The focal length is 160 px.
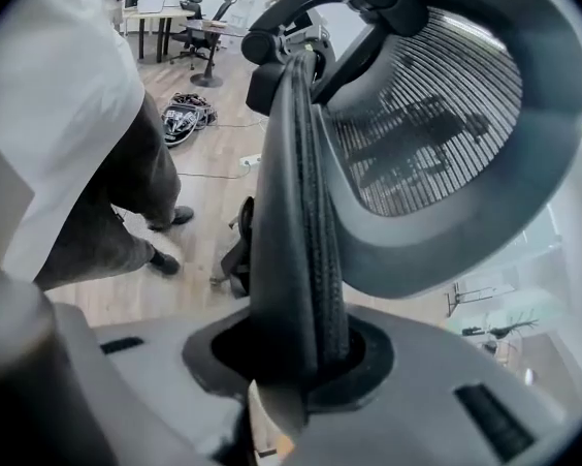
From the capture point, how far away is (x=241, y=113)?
133.9 cm

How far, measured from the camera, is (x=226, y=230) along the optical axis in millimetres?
981

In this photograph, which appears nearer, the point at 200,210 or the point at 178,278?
the point at 178,278

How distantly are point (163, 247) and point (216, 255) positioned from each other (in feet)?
1.055

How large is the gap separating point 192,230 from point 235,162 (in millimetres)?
642

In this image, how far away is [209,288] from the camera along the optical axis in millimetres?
832

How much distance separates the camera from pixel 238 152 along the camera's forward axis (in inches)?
46.97

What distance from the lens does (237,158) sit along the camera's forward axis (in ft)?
3.845

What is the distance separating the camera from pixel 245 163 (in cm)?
118.6

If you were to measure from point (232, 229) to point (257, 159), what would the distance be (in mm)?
668

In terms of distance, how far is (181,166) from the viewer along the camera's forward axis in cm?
94.6

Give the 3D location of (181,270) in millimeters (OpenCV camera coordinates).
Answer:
(-630, 222, 789)

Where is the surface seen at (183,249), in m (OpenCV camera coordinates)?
(-0.639, 0.106, 0.826)

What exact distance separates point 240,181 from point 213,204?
28.5 cm

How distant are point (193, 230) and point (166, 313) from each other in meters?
0.508

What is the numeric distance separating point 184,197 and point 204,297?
2.113ft

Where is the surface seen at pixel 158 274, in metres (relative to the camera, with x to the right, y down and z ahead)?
(-0.742, 0.244, 0.717)

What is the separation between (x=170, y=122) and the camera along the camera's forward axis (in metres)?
0.872

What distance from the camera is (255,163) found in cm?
122.7
